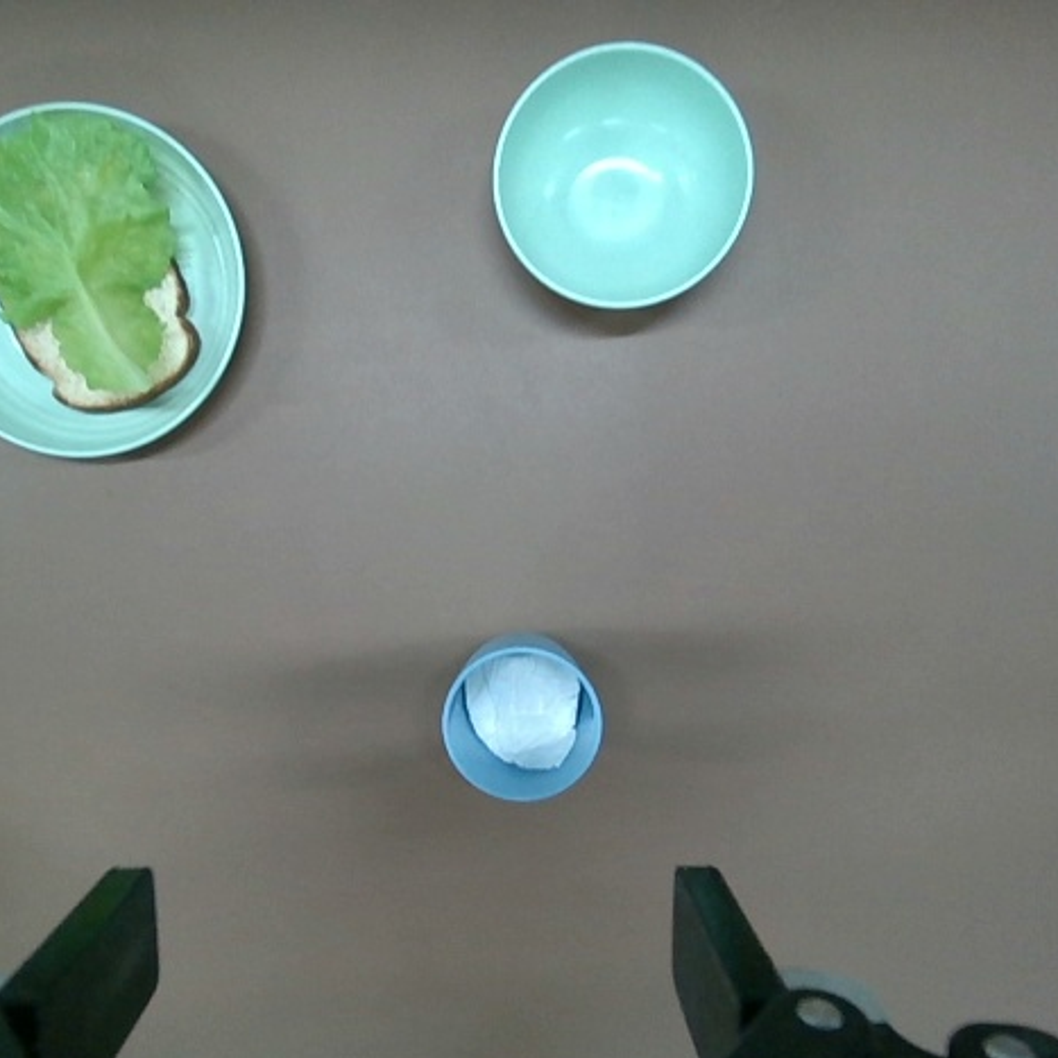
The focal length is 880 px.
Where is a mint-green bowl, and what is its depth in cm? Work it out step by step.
Location: (626, 152)
Endpoints: (495, 174), (753, 174)
Apparent size = 753 - 495 = 258 px
True size ≈ 13.5 cm
Distance = focal length * true size / apparent size = 880 * 13.5 / 258 = 46.0 cm
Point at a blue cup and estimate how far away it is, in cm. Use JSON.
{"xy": [495, 775], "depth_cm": 47.5}
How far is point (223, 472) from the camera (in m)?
0.54
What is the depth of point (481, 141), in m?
0.51
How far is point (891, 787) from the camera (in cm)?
53.9
